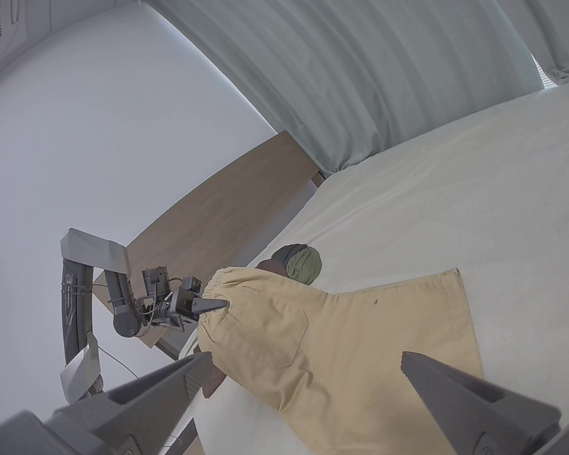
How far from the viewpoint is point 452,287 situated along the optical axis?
0.209 meters

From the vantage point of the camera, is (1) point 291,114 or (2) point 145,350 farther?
(1) point 291,114

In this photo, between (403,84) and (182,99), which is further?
(182,99)

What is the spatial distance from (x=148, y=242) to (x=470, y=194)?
116.5cm

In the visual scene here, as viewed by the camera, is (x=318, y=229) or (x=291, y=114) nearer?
(x=318, y=229)

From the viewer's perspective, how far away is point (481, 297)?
0.176 m

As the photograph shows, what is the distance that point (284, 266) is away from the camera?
0.611 m

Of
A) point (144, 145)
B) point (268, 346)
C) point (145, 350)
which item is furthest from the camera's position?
point (144, 145)

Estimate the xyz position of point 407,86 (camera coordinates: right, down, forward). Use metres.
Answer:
(0.595, -0.735, 0.826)

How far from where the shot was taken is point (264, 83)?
1278 millimetres

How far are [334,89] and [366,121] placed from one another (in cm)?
26.6

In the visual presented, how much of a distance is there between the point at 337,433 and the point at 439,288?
235 millimetres

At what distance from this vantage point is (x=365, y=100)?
1003 mm

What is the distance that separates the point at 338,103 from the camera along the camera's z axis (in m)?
1.111

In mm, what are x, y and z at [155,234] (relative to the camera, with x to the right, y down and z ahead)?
(-614, 21, 897)

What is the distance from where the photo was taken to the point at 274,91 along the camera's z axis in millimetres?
1288

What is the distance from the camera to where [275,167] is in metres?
1.321

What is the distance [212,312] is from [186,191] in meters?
0.922

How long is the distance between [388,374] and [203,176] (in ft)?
3.969

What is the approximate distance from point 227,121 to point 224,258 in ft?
3.037

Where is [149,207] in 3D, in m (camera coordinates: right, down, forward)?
(-0.680, -0.112, 0.945)

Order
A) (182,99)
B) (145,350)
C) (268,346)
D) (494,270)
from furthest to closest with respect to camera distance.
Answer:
(182,99) → (145,350) → (268,346) → (494,270)

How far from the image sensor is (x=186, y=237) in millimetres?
962
